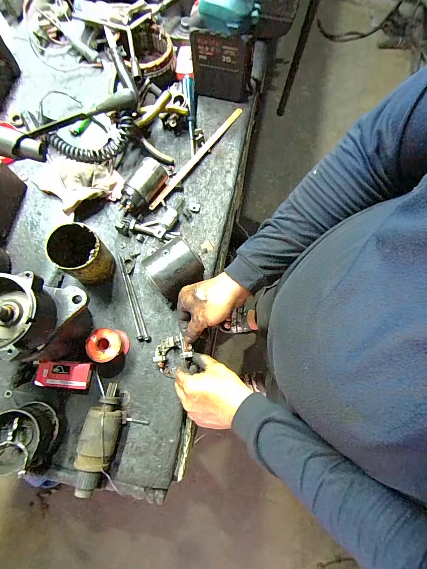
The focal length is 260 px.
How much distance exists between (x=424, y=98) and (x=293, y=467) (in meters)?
0.395

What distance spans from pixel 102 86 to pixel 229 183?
337 millimetres

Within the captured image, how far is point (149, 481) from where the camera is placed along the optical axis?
40.4 centimetres

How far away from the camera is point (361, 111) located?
1.532m

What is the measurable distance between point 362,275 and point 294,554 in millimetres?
1284

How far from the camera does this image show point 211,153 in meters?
0.556

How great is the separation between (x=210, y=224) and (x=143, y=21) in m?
0.415

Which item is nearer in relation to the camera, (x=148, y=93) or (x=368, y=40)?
(x=148, y=93)

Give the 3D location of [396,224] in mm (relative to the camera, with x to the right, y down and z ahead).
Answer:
(145, -48, 207)

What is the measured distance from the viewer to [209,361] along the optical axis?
16.55 inches

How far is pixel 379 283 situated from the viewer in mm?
211

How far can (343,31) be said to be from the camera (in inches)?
60.33

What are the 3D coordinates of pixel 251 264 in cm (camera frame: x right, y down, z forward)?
(5.2, -2.8, 36.2)

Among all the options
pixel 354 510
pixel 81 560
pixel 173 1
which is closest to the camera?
pixel 354 510

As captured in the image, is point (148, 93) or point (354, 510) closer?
point (354, 510)

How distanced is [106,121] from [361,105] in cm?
164.0

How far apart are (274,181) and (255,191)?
0.430 feet

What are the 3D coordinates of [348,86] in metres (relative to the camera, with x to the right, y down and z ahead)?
(0.790, -1.156, 1.532)

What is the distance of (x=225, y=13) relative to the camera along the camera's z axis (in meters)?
0.428

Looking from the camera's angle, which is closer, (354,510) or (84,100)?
(354,510)

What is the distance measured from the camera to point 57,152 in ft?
1.683

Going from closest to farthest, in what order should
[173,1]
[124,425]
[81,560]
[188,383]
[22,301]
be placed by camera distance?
[22,301]
[188,383]
[124,425]
[173,1]
[81,560]

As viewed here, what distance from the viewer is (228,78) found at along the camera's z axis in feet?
1.747
